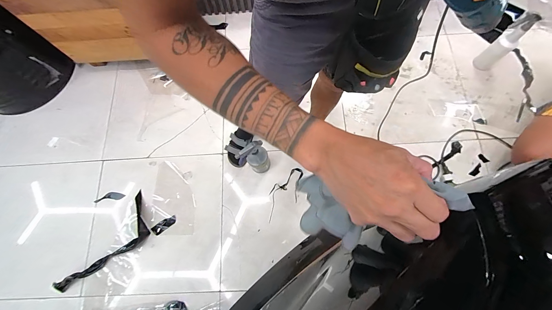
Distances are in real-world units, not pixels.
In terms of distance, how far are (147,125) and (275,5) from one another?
107.8 centimetres

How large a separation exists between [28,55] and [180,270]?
1246 millimetres

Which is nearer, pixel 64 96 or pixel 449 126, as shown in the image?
pixel 449 126

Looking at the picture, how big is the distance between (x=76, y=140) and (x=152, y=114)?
46.3 cm

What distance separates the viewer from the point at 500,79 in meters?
1.259

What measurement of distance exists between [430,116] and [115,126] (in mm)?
1608

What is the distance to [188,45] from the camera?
22.4cm

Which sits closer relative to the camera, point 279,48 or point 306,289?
point 306,289

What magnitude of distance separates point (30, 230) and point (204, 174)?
114.1 centimetres

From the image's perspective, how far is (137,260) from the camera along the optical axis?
106.0 cm

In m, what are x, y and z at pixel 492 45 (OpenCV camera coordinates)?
(1.079, -0.544, 1.185)

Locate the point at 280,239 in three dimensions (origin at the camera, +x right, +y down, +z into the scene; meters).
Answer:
(0.020, 0.367, 1.038)

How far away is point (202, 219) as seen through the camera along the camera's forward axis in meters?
1.104

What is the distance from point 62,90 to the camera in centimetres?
130.9

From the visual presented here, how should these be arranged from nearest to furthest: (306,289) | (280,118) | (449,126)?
(280,118), (306,289), (449,126)

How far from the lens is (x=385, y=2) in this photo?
34.9 cm

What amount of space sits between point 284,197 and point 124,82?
3.514ft

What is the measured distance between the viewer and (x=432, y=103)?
121.1 cm

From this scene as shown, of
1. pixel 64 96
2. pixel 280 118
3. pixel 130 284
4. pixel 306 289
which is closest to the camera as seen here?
pixel 280 118

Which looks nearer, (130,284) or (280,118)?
(280,118)

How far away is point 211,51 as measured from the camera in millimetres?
229

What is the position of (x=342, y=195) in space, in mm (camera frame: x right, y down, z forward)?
(63, 38, 228)

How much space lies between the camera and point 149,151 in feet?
3.937
